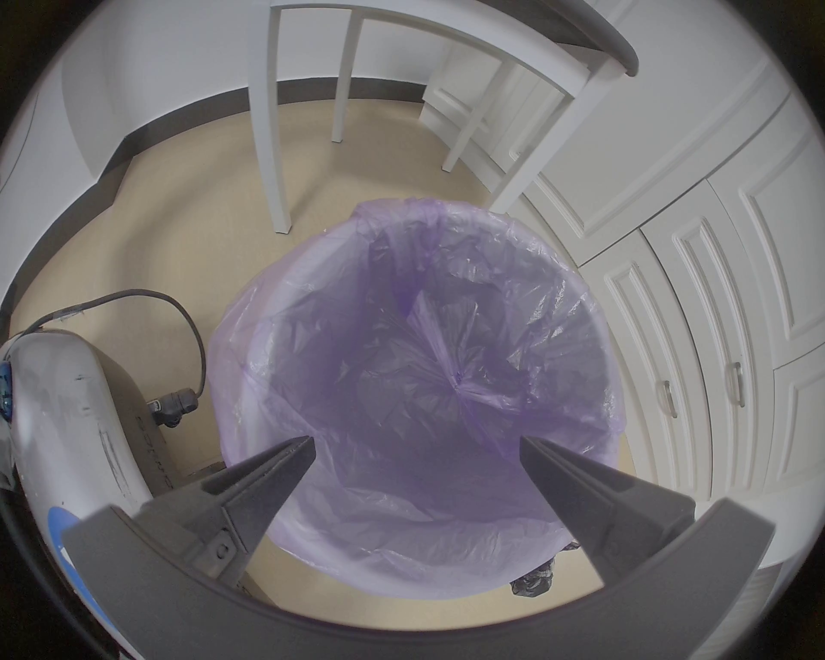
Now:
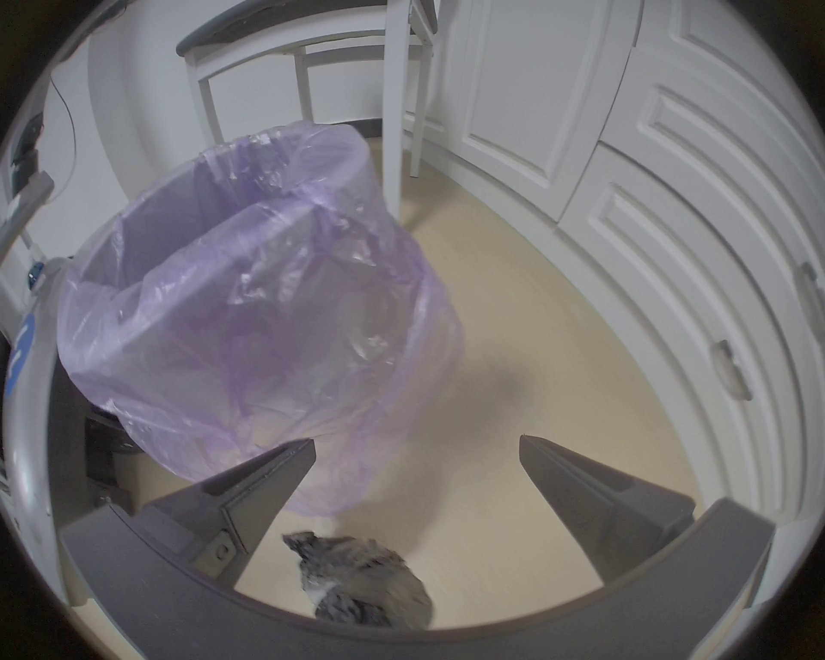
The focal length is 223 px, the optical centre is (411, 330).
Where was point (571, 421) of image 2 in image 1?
hidden
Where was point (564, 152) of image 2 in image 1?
[606, 220]
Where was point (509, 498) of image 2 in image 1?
hidden
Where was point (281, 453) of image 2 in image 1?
on the gripper
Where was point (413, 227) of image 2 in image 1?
hidden
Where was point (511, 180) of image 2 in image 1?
[549, 215]
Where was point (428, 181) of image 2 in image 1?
[460, 181]
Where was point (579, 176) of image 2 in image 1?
[610, 243]
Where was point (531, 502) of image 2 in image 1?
hidden
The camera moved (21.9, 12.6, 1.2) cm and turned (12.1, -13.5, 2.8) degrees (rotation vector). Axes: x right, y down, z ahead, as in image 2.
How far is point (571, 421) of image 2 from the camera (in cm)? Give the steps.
Match in image 1: hidden, so can't triangulate
Depth ≈ 25.9 cm
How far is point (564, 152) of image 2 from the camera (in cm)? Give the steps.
Match in image 1: (606, 220)
Lens distortion: too large to triangulate
Depth ≈ 28.4 cm
